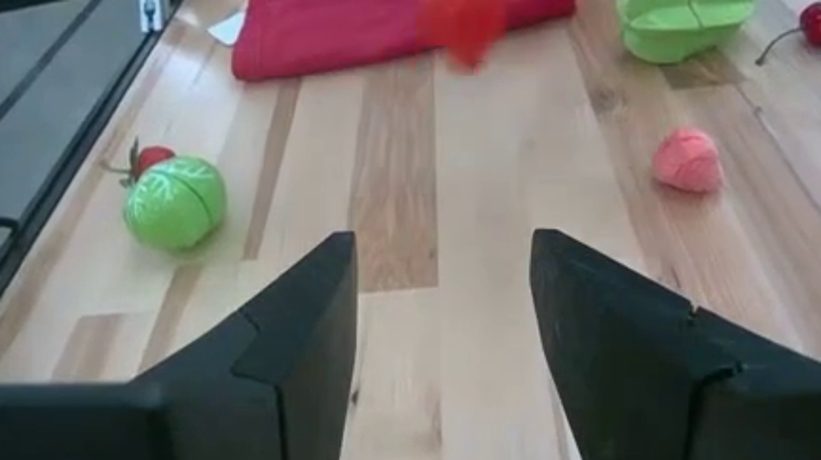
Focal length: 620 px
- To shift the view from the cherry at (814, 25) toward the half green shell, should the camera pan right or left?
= left
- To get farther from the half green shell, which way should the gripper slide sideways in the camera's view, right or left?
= left
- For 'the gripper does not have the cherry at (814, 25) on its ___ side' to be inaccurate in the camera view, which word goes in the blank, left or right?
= right
